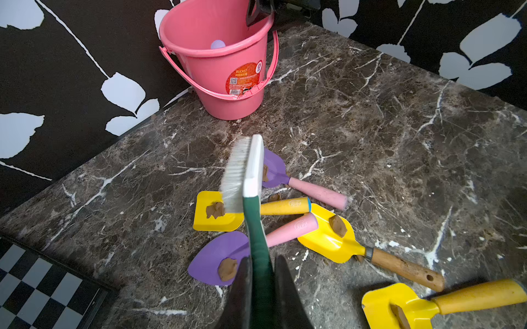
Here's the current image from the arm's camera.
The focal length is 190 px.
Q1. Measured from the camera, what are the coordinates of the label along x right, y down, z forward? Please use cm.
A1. (-2.8, -14.4, 34.9)

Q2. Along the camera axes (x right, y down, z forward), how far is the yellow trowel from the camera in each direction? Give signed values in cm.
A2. (-8.3, 10.7, 32.0)

